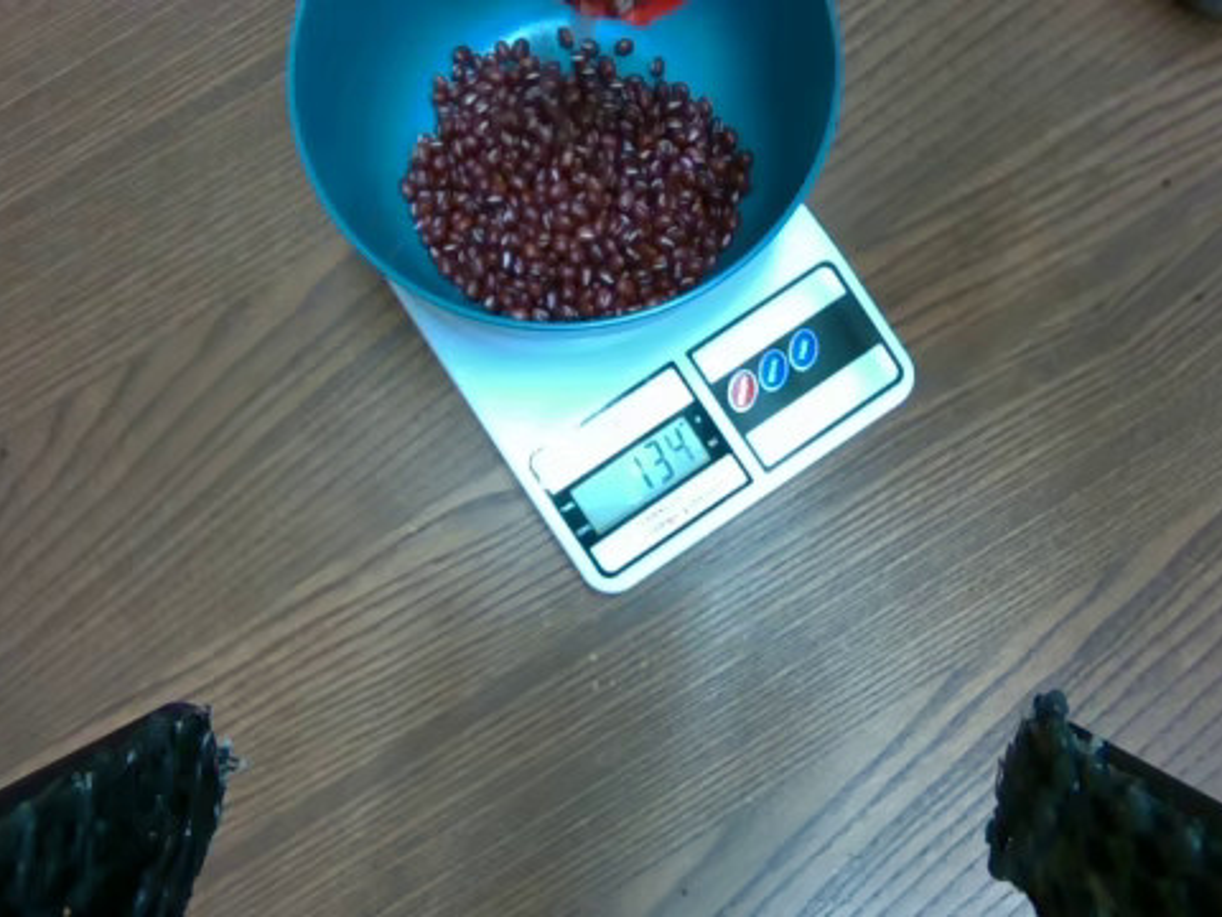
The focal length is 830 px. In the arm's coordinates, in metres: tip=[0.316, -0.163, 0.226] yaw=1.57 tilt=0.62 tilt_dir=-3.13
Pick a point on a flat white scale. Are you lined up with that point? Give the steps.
Flat white scale: pixel (826, 360)
Going straight down, the gripper lands at: (627, 645)
Gap right in the image ≈ 0.076 m
Gap up in the image ≈ 0.109 m
Image right, in the arm's axes = (cos(yaw), sin(yaw)) = (cos(1.57), sin(1.57)) = (0.001, 1.000)
Image up, in the arm's axes = (-sin(yaw), cos(yaw)) = (-1.000, 0.001)
Move = gap right * image right + gap up * image up = 0.076 * (0.001, 1.000) + 0.109 * (-1.000, 0.001) = (-0.109, 0.076) m
Goal = tip + move = (0.316, -0.163) + (-0.109, 0.076) = (0.207, -0.087) m
Distance to move = sqrt((-0.109)^2 + 0.076^2) = 0.133 m
Lined up (within 0.02 m)? 0.133 >= 0.02, so no
